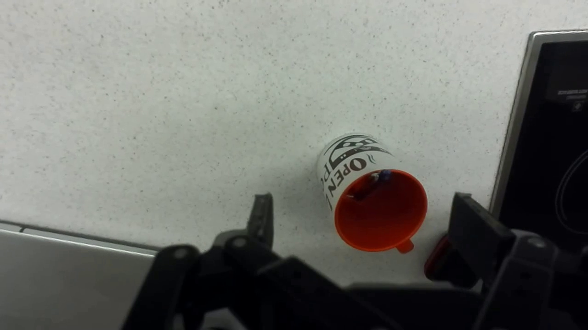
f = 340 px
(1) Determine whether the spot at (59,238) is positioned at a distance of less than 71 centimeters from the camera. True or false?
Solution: true
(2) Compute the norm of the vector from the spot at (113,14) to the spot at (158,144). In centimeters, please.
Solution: 12.4 centimeters
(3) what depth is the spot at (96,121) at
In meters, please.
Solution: 0.333 meters
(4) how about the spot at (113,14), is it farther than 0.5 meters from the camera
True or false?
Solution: false
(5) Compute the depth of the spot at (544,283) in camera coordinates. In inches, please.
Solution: 3.5 inches
